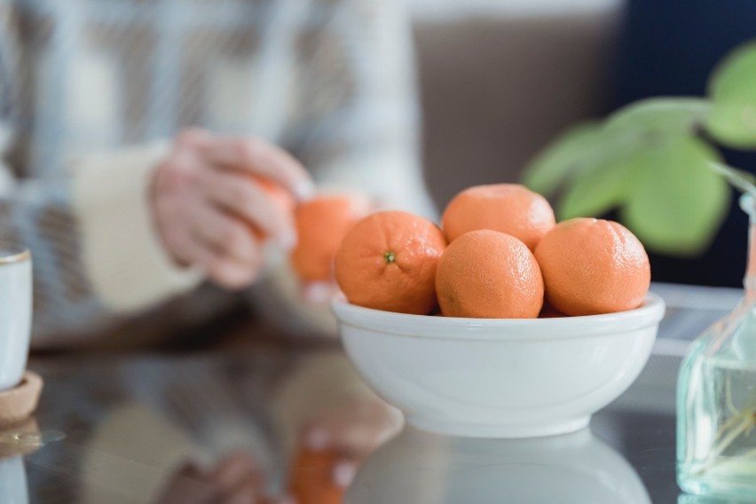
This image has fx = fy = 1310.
Point (389, 269) sits 749mm from the camera.
The camera depth at the orange fruit near (593, 267) is 722mm.
The white ceramic bowl near (500, 366) is at a depth of 730mm.
Along the camera's viewing axis, point (752, 66) is 697mm out.
Relative to the camera, point (505, 381) sits at a depth of 737mm.
